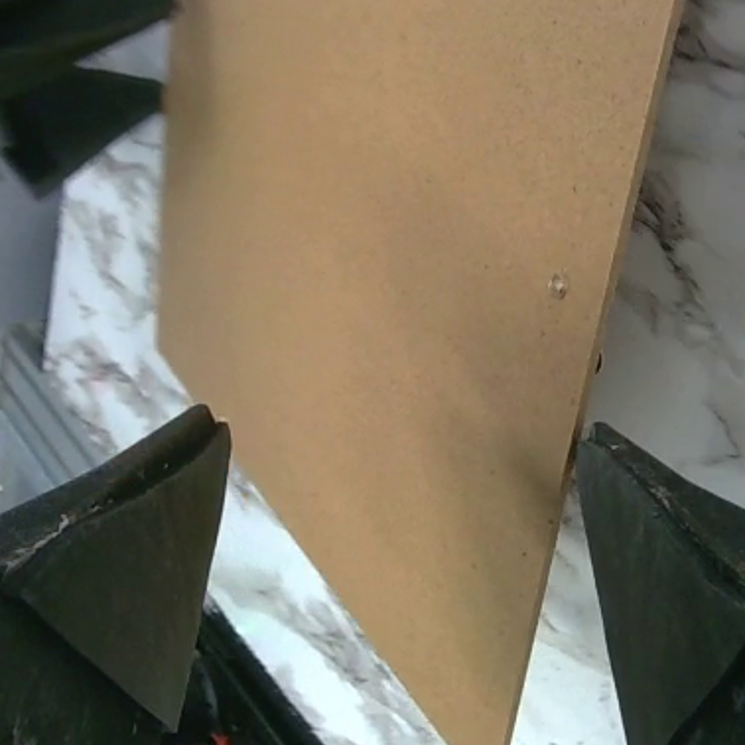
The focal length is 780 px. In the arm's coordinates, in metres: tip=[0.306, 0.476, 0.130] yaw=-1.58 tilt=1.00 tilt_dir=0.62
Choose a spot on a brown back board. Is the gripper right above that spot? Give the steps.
Brown back board: pixel (418, 50)
Spot straight below the gripper: (491, 417)
Gap right in the picture ≈ -0.026 m
Gap up in the picture ≈ 0.084 m
Picture right, in the arm's axes = (cos(yaw), sin(yaw)) = (cos(-1.58), sin(-1.58)) = (-0.009, -1.000)
Picture up, in the arm's axes = (-sin(yaw), cos(yaw)) = (1.000, -0.009)
Move = gap right × picture right + gap up × picture up = -0.026 × (-0.009, -1.000) + 0.084 × (1.000, -0.009) = (0.084, 0.025) m
New position = tip + move = (0.306, 0.476) + (0.084, 0.025) = (0.390, 0.501) m
Length of the move = √(0.084² + 0.025²) = 0.088 m
Lined up (within 0.02 m)? 0.088 ≥ 0.02, so no
